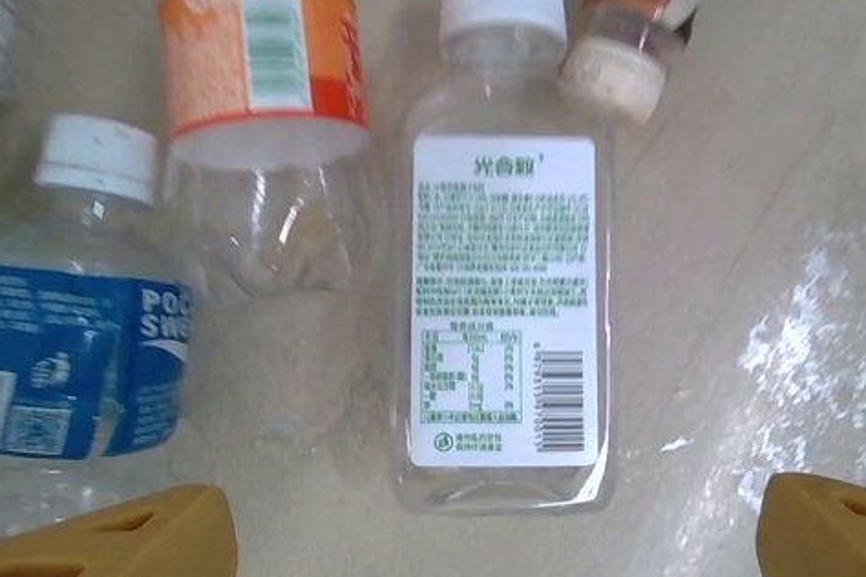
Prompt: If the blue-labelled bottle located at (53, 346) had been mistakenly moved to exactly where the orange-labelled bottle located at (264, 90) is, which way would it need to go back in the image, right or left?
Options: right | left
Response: left

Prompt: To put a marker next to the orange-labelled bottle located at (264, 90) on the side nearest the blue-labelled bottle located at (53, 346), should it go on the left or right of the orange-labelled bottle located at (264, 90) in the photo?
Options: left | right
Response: left

